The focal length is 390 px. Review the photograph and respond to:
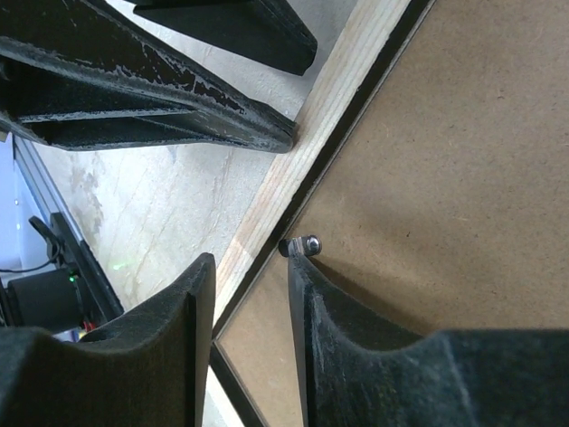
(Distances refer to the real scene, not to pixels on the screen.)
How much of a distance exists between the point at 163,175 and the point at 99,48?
0.167 meters

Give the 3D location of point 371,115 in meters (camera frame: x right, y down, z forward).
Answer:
(0.026, -0.030, 0.122)

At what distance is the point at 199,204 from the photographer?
0.713 feet

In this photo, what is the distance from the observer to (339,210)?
13.6cm

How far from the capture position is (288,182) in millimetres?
139

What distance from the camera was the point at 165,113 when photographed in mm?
109

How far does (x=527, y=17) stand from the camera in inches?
3.59

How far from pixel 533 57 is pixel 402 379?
84 mm

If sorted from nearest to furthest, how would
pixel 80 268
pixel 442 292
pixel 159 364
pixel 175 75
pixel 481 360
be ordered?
pixel 481 360 < pixel 159 364 < pixel 175 75 < pixel 442 292 < pixel 80 268

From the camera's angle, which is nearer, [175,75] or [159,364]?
[159,364]

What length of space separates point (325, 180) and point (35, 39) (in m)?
0.094

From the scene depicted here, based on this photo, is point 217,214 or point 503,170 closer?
point 503,170

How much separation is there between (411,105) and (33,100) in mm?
105

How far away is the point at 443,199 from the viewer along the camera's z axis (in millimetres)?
111

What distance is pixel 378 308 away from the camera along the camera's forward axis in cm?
13.2

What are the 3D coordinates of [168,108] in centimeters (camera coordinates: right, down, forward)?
(-3.2, -2.9, 10.6)

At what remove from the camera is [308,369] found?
0.299ft

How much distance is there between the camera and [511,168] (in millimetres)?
98

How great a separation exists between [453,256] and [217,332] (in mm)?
133

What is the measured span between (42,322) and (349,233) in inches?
12.97

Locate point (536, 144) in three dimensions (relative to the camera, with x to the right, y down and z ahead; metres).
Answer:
(0.058, -0.016, 0.094)

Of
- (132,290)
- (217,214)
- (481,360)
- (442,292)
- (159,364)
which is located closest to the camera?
(481,360)

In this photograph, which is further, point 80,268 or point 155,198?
point 80,268
